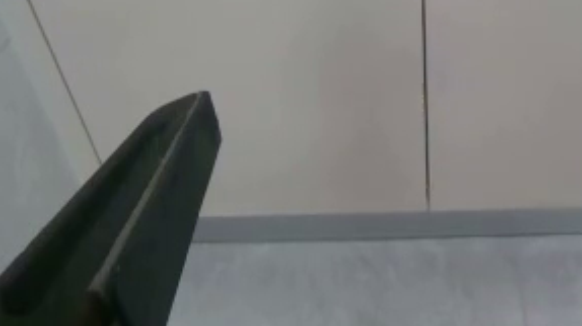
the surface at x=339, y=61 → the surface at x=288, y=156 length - 0.156 meters
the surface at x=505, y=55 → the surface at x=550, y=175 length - 0.202 meters
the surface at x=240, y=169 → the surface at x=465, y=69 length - 0.303 meters
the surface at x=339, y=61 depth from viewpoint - 0.704 meters
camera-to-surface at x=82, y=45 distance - 0.726 meters
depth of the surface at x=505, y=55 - 0.671 meters
